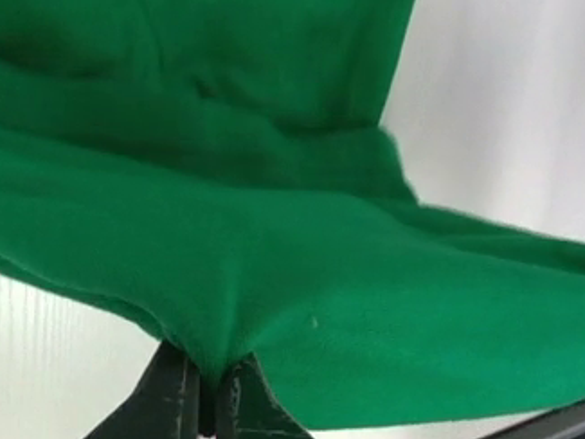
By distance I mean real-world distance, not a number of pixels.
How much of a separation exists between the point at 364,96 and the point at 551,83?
16.6cm

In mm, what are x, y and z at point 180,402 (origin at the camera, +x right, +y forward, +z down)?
(-15, 104, 25)

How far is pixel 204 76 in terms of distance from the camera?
0.994 feet

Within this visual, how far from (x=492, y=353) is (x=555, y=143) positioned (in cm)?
29.9

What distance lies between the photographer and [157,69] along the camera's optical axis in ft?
0.942

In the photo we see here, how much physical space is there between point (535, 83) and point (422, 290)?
30.1 cm

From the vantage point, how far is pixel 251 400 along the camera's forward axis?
0.107m

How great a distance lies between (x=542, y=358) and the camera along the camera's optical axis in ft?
0.798

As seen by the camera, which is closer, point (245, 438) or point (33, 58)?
point (245, 438)

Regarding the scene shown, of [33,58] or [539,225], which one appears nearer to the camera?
[33,58]

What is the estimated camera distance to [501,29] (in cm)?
43.1

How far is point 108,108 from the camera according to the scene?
10.73 inches

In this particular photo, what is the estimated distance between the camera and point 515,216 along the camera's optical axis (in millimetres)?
490

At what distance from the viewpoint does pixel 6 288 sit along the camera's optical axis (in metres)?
0.281

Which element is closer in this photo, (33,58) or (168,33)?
(33,58)

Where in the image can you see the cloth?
(276, 238)

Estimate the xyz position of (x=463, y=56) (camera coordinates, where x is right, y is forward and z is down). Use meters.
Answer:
(0.086, 0.417, -0.083)

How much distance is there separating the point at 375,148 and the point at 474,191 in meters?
0.116
